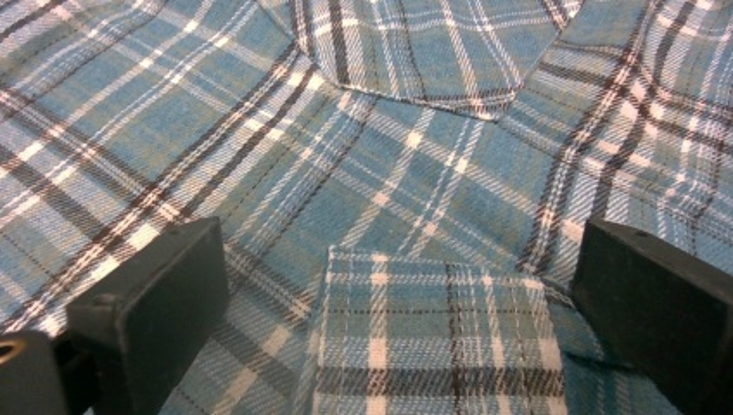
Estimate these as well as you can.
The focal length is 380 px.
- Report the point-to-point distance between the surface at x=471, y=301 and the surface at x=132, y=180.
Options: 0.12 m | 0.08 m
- 0.08 m
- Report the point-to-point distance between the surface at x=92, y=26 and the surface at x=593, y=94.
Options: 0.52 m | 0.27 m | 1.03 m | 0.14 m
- 0.14 m
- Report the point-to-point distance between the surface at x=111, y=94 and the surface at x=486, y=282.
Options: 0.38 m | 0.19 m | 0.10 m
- 0.10 m
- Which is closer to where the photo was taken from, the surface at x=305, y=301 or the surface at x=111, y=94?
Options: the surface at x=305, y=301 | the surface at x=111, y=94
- the surface at x=305, y=301
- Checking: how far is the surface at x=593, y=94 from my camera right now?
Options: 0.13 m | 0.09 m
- 0.09 m
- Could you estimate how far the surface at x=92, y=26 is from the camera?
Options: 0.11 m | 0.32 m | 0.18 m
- 0.11 m
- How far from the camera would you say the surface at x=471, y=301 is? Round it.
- 0.07 m.
